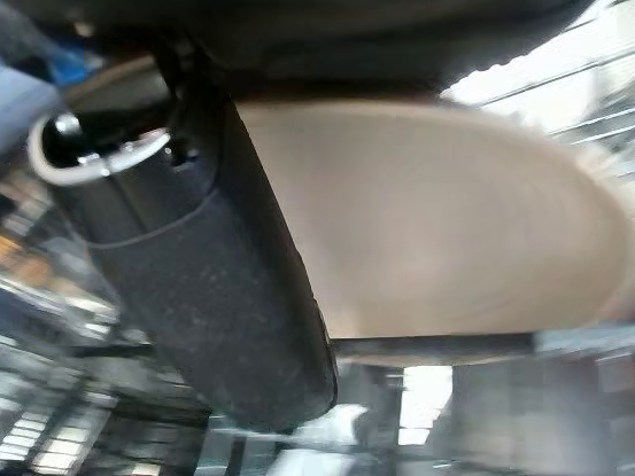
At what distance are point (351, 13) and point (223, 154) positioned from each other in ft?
0.10

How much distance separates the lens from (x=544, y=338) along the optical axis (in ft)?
0.58

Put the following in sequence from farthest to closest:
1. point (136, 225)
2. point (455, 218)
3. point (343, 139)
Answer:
point (455, 218) > point (343, 139) > point (136, 225)

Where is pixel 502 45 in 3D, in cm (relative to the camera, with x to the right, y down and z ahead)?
(3.2, -3.3, 6.3)

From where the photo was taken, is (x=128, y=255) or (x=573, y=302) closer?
(x=128, y=255)

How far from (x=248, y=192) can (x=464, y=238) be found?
0.373 feet

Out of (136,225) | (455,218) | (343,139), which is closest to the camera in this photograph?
(136,225)

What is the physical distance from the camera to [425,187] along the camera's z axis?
0.407 ft

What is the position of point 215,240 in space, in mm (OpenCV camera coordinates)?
(-18, 0, 59)

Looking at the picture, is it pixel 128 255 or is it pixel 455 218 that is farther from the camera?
pixel 455 218

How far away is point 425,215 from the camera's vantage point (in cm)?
13.6

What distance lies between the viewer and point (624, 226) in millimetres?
132

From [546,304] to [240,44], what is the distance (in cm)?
16.8

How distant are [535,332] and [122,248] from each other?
0.19 m

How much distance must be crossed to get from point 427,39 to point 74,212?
2.78 inches

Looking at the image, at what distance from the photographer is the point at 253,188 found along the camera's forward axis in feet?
0.20

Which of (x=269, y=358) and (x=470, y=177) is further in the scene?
(x=470, y=177)

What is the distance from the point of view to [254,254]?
0.06m

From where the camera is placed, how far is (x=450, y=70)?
0.234 ft

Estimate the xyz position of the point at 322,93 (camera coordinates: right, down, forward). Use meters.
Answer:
(0.001, -0.033, 0.079)

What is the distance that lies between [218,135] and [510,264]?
13.9cm

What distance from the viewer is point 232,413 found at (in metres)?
0.09

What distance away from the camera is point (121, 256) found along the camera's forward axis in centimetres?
6.3
